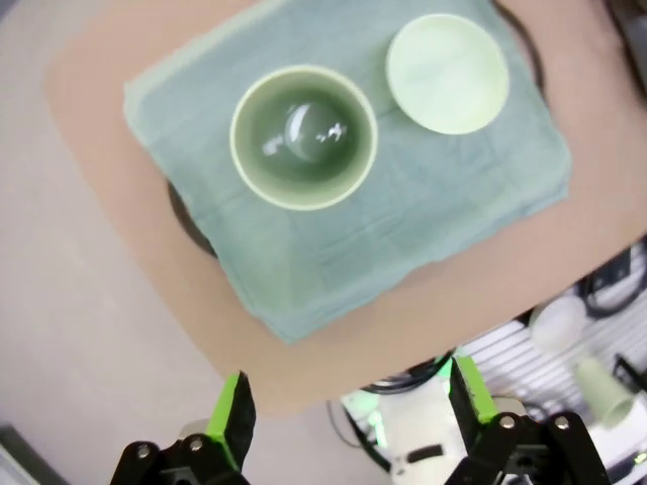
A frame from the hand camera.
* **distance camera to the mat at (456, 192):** 37.3 cm
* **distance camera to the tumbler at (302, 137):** 36.2 cm
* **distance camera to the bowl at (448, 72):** 29.3 cm
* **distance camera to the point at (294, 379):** 47.1 cm
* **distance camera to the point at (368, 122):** 21.2 cm
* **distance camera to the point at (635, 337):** 61.7 cm
